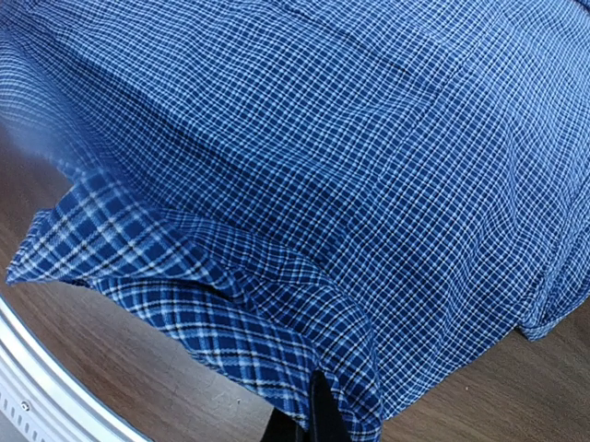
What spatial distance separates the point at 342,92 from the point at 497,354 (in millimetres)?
218

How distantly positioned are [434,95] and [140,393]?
0.30 m

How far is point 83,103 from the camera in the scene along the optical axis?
19.3 centimetres

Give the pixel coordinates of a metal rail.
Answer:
[37, 388]

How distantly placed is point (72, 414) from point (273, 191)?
0.830 feet

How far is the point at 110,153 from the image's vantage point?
0.18 metres

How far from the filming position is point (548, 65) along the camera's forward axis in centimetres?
19.2

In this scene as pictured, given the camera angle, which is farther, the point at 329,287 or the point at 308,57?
the point at 308,57

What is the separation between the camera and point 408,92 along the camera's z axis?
7.56 inches

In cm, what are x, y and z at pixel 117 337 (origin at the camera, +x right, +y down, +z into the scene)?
(-12.8, 8.3, 18.4)

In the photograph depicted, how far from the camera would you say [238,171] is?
0.593ft

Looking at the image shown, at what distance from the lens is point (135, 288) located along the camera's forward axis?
8.9cm

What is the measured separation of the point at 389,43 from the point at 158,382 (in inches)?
11.37

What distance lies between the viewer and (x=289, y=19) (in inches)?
7.51

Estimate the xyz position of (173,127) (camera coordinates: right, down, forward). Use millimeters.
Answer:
(-81, -59, 185)

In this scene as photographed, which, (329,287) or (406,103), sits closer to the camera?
(329,287)

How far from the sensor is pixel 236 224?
182mm
